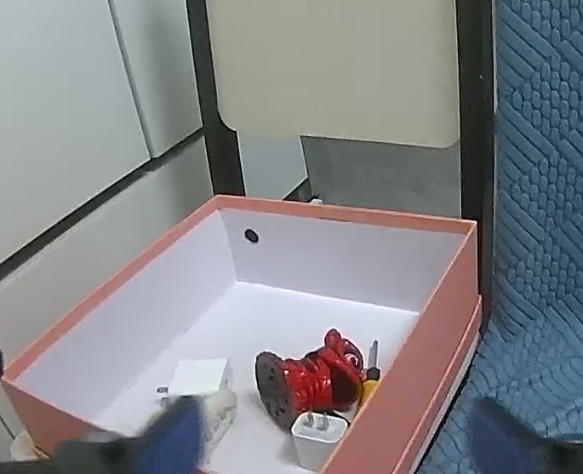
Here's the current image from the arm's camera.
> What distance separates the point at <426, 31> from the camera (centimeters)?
51.6 centimeters.
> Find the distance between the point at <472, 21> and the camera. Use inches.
The camera is 19.1 inches from the point at <472, 21>.
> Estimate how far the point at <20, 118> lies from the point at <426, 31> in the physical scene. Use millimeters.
Approximately 487 millimeters.
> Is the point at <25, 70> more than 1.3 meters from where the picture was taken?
no
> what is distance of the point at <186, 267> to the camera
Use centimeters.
Roughly 71.2 centimeters from the viewpoint.
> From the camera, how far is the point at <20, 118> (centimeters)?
Approximately 71.7 centimeters.
